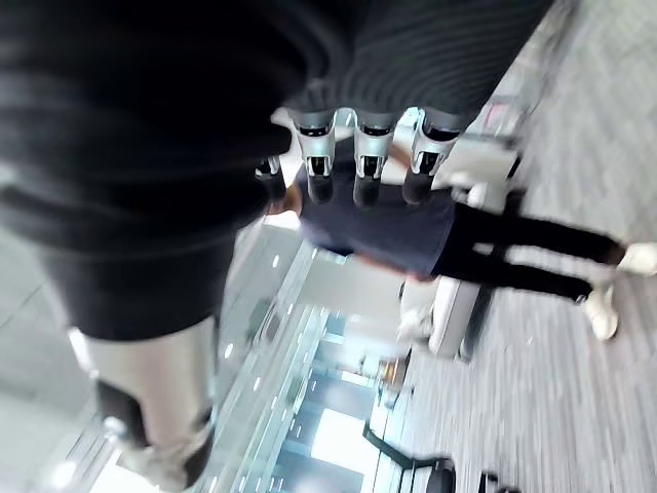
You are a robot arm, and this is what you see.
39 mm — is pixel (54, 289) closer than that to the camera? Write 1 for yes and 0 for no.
0
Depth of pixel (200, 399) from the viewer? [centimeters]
Pixel (200, 399) sits about 8.6 cm away.
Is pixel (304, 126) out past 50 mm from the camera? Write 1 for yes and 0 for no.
1
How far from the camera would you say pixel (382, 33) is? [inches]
Estimated at 2.2 in.
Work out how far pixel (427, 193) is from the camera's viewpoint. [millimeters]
Looks like 140 mm.
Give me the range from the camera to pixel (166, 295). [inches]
Roughly 2.7 in.
